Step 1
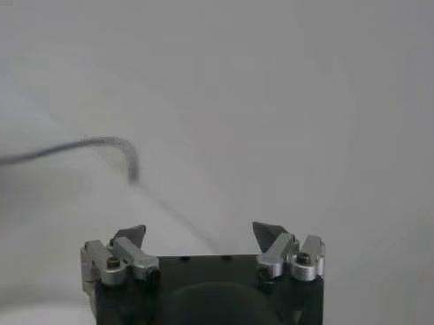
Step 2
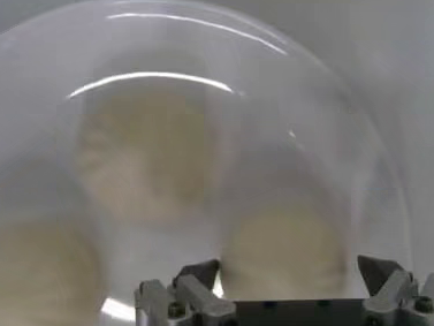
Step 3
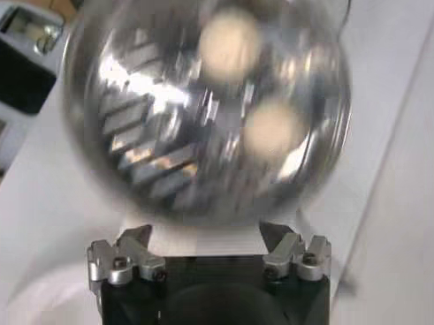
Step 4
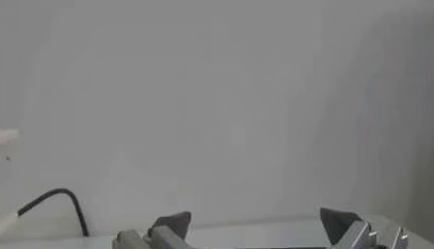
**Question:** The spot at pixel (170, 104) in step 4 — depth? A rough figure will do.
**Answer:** 0.60 m

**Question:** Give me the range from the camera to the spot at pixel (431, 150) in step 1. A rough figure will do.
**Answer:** 0.32 m

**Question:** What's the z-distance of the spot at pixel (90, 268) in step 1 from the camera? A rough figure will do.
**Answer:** 0.15 m

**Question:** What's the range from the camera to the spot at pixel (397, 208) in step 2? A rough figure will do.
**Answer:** 0.24 m

